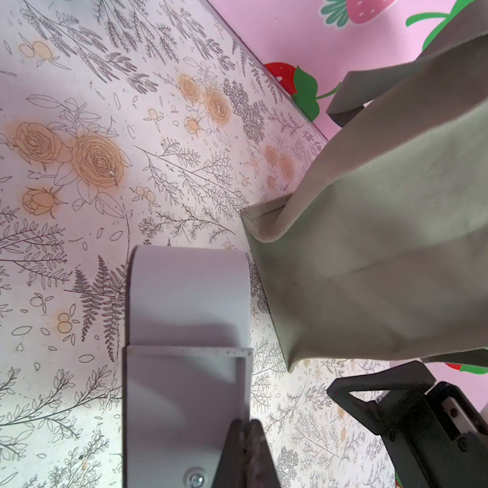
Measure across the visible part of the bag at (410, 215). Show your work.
True size: about 26.2 cm
Edges: (372, 70), (446, 353)
Size in the image = sqrt((446 - 372)^2 + (353 - 70)^2) = 293 px
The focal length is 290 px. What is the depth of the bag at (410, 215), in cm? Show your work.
Distance from the camera = focal length * true size / size in the image = 290 * 26.2 / 293 = 25.9 cm
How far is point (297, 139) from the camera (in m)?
0.474
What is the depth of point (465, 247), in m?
0.257
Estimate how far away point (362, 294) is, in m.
0.313
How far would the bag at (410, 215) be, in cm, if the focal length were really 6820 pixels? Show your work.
Distance from the camera = focal length * true size / size in the image = 6820 * 26.2 / 293 = 609.8 cm
